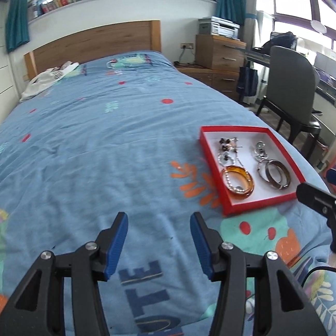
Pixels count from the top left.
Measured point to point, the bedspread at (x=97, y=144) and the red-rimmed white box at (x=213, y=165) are 27.1 centimeters apart.
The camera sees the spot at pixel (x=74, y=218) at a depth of 22.8 centimeters.
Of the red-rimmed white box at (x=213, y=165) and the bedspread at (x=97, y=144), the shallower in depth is the red-rimmed white box.
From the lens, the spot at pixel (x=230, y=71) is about 152.2 centimeters away.
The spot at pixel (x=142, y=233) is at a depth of 22.1 centimeters.
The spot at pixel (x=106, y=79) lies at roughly 84.3 centimeters from the camera.
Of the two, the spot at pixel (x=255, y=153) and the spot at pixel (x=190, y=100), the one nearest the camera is the spot at pixel (x=255, y=153).
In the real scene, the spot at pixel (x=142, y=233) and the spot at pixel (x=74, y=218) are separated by 12.5 centimeters, point to point.
